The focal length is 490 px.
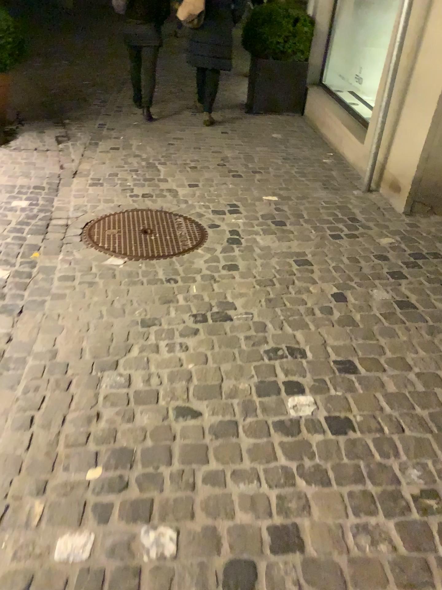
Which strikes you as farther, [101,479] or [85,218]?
[85,218]

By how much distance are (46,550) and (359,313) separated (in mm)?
1557

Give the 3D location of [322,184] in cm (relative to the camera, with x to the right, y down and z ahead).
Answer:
(81, -82, 383)

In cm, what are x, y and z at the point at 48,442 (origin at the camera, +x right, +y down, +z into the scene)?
(-54, 48, 153)

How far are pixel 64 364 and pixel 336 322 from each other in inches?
45.3

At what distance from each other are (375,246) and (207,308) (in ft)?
4.00

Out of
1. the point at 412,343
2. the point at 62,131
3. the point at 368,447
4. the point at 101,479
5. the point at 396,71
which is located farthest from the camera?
the point at 62,131

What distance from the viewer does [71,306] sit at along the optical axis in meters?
2.19

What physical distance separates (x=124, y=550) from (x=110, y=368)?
2.37 feet

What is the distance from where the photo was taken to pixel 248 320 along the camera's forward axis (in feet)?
7.00

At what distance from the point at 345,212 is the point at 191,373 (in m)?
1.99

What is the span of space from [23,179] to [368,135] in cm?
254

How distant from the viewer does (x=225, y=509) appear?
135 cm

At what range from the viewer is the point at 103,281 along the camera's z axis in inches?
94.1

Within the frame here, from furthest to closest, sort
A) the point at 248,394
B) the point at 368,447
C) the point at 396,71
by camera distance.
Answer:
1. the point at 396,71
2. the point at 248,394
3. the point at 368,447

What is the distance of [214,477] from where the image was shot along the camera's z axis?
1.43 m

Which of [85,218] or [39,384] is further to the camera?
[85,218]

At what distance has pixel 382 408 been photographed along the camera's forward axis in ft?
5.60

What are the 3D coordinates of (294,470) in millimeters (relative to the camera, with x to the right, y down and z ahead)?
(225, 548, 1466)

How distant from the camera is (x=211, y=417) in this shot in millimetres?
1637

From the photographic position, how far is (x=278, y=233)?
299cm

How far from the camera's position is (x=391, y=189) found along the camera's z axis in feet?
11.2

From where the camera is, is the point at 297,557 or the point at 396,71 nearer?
the point at 297,557
